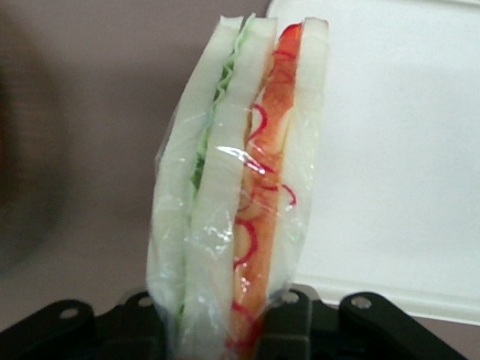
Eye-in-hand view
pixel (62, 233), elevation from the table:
0.000 metres
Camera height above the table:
0.349 metres
